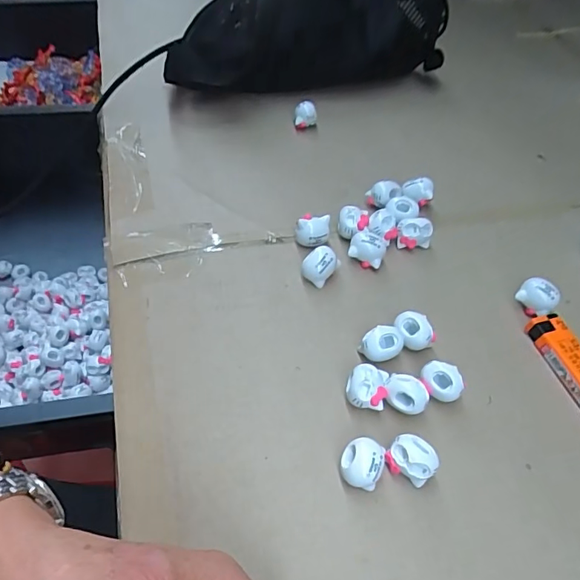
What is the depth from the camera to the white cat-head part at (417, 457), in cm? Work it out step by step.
Edges: (394, 439), (434, 475)
Actual span parallel to the image plane ≈ 2.9 cm
Span in pixels = √((434 - 394)² + (475 - 439)²) = 54 px
Focal length ≈ 480 px
Depth = focal length × actual span / span in pixels = 480 × 2.9 / 54 = 25.8 cm
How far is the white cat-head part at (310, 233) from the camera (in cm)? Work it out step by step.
Edges: (294, 230), (330, 230)
Actual span parallel to the image plane ≈ 2.6 cm
Span in pixels = 330 - 294 = 36 px
Depth = focal length × actual span / span in pixels = 480 × 2.6 / 36 = 34.7 cm
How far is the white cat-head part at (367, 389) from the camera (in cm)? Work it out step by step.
Edges: (366, 363), (366, 409)
Actual span parallel to the image plane ≈ 2.7 cm
Span in pixels = 409 - 363 = 46 px
Depth = focal length × actual span / span in pixels = 480 × 2.7 / 46 = 28.2 cm
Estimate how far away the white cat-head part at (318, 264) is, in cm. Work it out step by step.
Edges: (332, 248), (307, 281)
Actual span parallel to the image plane ≈ 2.8 cm
Span in pixels = √((332 - 307)² + (281 - 248)²) = 41 px
Depth = focal length × actual span / span in pixels = 480 × 2.8 / 41 = 32.8 cm
